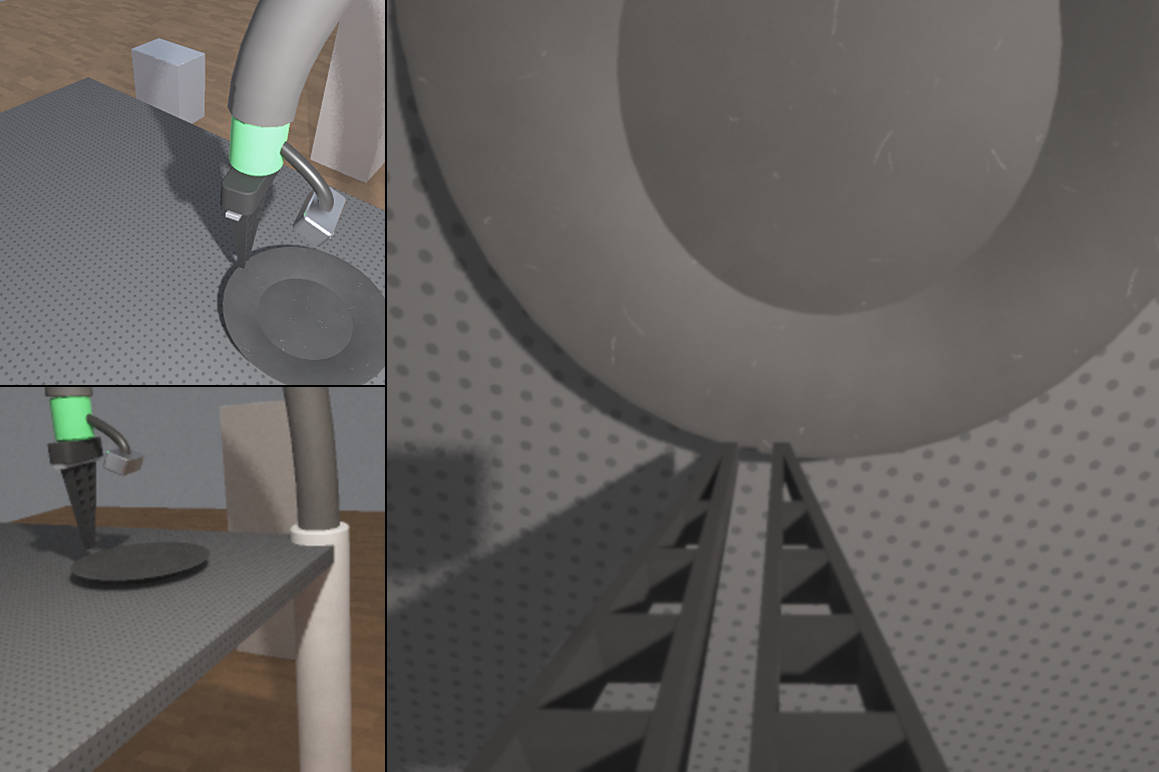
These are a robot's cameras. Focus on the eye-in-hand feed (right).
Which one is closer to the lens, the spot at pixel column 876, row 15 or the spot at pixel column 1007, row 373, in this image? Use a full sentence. Comparing the spot at pixel column 876, row 15 with the spot at pixel column 1007, row 373, the nearer to the camera is the spot at pixel column 876, row 15.
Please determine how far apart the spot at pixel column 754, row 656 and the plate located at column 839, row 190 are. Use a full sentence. The vector from the spot at pixel column 754, row 656 to the plate located at column 839, row 190 has a length of 19.5cm.
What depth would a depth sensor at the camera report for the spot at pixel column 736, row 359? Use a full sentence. The spot at pixel column 736, row 359 appears at a camera distance of 13.8cm.
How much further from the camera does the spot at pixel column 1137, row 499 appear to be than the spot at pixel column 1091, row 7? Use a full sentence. The difference in camera distance, the spot at pixel column 1137, row 499 minus the spot at pixel column 1091, row 7, is 6.3cm.
